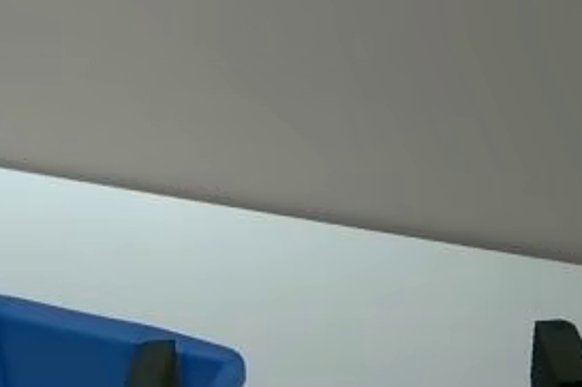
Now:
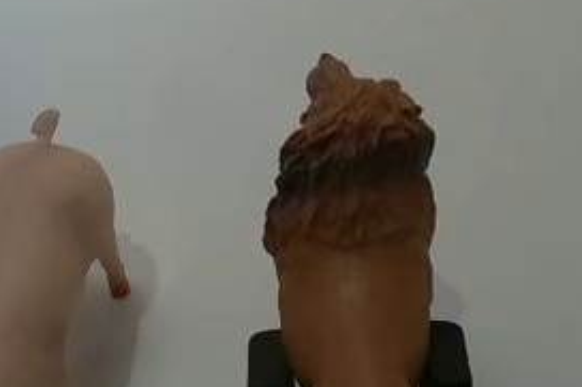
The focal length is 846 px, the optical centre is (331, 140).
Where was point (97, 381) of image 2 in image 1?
out of view
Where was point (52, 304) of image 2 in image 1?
out of view
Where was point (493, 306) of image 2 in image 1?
out of view
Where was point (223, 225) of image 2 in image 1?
out of view
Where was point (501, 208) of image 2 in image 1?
out of view
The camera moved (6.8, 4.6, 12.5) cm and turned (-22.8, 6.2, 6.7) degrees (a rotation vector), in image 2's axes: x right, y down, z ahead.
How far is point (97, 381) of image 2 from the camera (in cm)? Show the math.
In image 1: out of view, so can't triangulate
Depth ≈ 19.5 cm
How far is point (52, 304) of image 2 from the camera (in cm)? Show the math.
In image 1: out of view, so can't triangulate
Depth ≈ 16.3 cm
